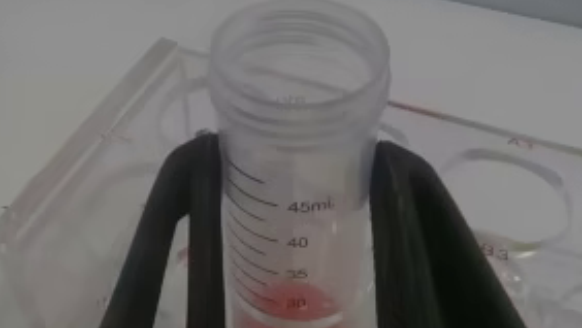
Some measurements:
### How far is the red tube at [296, 124] located from the rack at [69, 178]? I need it in m.
0.156 meters

### Checking: how far is point [143, 291] from my camera right now? I need it in m.
0.093 meters

### depth of the rack at [69, 178]
I need it in m.
0.244 meters

### what's the real distance point [473, 197] to point [459, 130]
I need it in m.
0.036 meters

### Report the depth value at the red tube at [296, 124]. I need it in m.
0.113 meters

### From where this photo was taken, how far away is point [459, 130]? I need it in m.
0.274 meters

### Okay, point [364, 180] versus point [473, 197]: which one's closer to the camera?
Point [364, 180]

### Next, the distance between point [580, 153] and point [263, 221]. I need it in m.
0.183 meters

